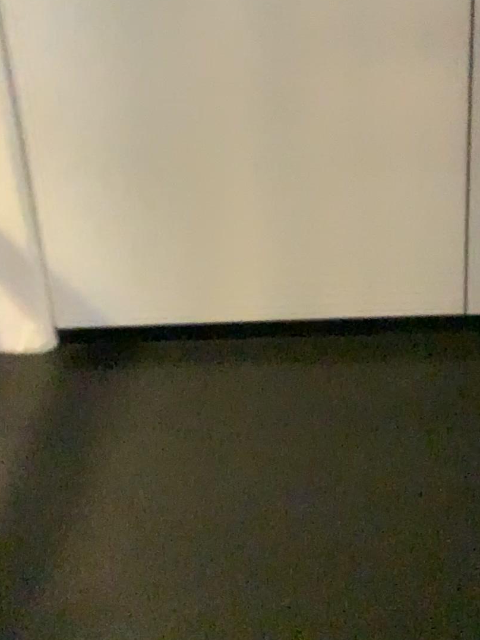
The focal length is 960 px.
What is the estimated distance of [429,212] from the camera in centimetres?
269

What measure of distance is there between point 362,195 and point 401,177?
123 mm

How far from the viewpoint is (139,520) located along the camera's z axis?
2276 millimetres

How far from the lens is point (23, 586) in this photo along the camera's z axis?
2.11 m

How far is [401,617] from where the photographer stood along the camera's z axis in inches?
76.8

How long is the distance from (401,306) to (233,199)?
603 mm

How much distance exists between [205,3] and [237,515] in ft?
4.24

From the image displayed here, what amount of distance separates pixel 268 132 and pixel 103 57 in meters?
0.49

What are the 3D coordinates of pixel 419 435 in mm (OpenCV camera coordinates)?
(463, 296, 2475)

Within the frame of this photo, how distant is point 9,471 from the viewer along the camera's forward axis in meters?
2.48

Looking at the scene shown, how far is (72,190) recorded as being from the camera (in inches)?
108

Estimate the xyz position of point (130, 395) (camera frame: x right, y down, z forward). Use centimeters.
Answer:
(-31, 21, 276)

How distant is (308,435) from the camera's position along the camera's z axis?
253 cm

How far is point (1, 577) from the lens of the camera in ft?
7.02

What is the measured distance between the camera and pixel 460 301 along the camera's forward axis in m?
2.82

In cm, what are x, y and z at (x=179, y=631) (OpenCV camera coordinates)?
(-12, 62, 197)
